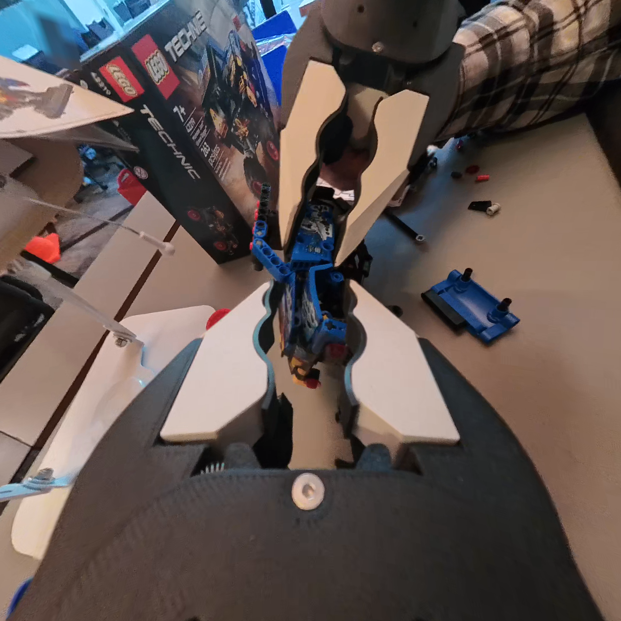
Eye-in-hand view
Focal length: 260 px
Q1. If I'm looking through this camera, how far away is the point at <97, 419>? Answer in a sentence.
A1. Seen from the camera, the point at <97, 419> lies at a depth of 253mm.

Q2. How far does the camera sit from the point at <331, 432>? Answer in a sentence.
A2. From where the picture was taken, the point at <331, 432> is about 185mm away.

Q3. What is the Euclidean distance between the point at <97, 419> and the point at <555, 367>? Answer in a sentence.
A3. The distance of the point at <97, 419> from the point at <555, 367> is about 376mm.

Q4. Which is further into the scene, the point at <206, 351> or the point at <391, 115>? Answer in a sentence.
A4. Of the point at <206, 351> and the point at <391, 115>, the one farther from the camera is the point at <391, 115>.

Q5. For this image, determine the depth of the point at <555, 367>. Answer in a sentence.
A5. The distance from the camera to the point at <555, 367> is 160mm.

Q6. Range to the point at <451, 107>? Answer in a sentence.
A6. Along the camera's viewing axis, the point at <451, 107> is 140mm out.

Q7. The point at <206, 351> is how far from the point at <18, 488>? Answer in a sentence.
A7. A string stretched from the point at <18, 488> to the point at <206, 351> would measure 261mm.

